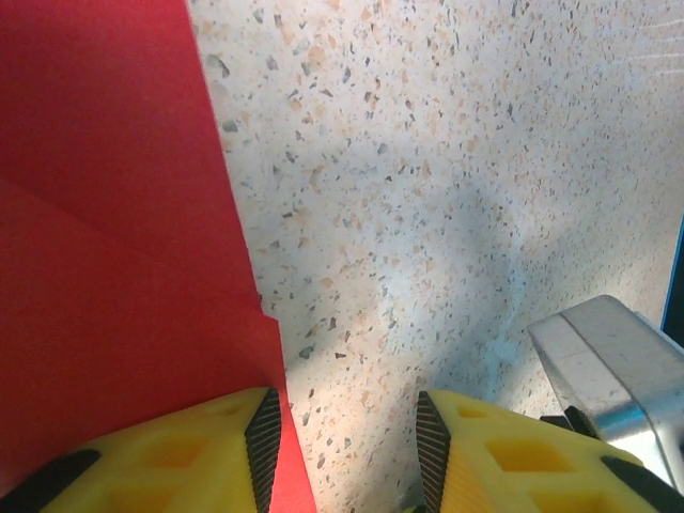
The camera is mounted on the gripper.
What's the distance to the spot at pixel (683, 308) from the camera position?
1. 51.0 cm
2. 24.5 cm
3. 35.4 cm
1. 51.0 cm
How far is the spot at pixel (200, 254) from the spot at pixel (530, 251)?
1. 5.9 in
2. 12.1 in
1. 5.9 in
